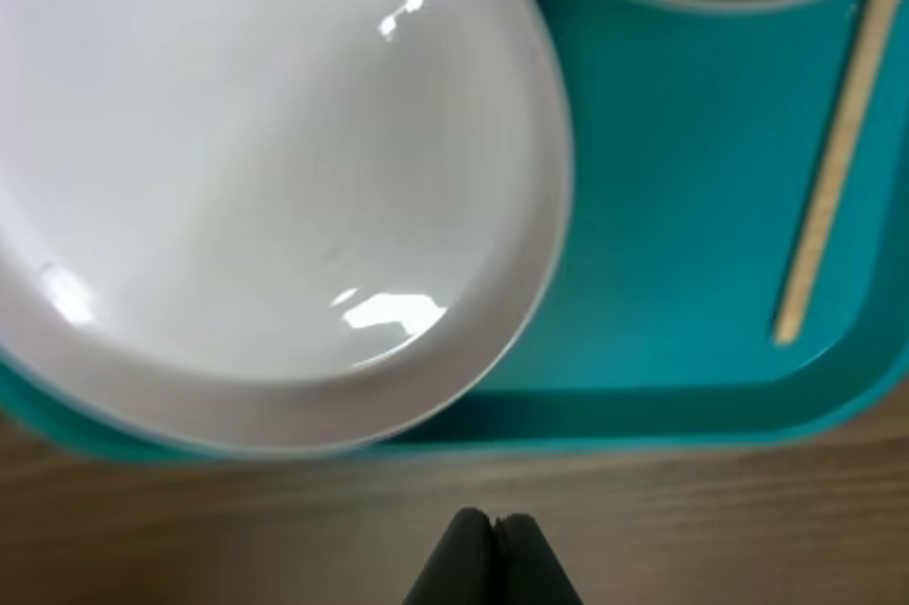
<question>what's the side-to-side gap from the fingers to the teal tray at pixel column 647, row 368
[A] right 0.051 m
[B] left 0.051 m</question>
<answer>[A] right 0.051 m</answer>
<question>would 0.05 m of forward travel leave the gripper short of the teal tray
[A] Yes
[B] No</question>
<answer>[A] Yes</answer>
